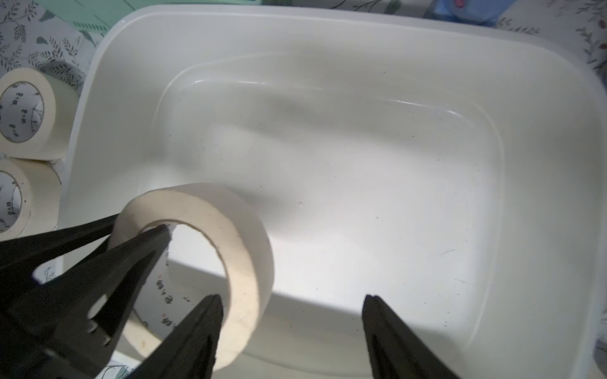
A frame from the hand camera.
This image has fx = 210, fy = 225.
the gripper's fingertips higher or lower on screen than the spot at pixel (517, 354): higher
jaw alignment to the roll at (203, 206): left: 5.9 centimeters and up: 1.8 centimeters
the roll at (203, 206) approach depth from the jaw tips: 5.2 centimeters
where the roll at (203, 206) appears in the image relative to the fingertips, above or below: above
